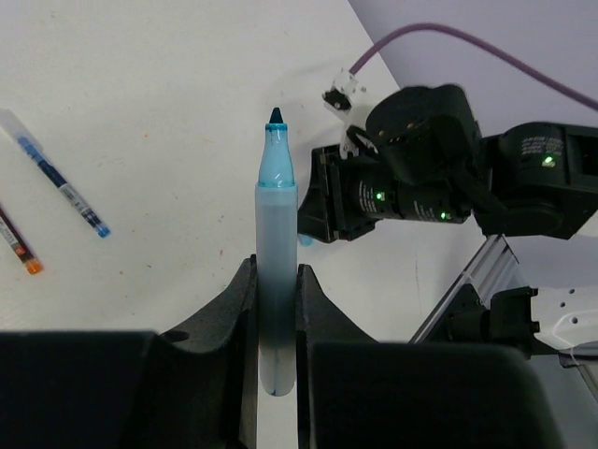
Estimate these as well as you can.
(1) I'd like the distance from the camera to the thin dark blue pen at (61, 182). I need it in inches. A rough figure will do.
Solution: Its depth is about 13 inches.
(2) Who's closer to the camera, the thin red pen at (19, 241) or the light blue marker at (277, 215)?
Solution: The light blue marker is closer to the camera.
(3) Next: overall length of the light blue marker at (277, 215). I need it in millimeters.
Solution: Around 104 millimeters long.
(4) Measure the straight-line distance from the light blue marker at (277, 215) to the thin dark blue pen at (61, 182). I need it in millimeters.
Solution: It's about 302 millimeters.
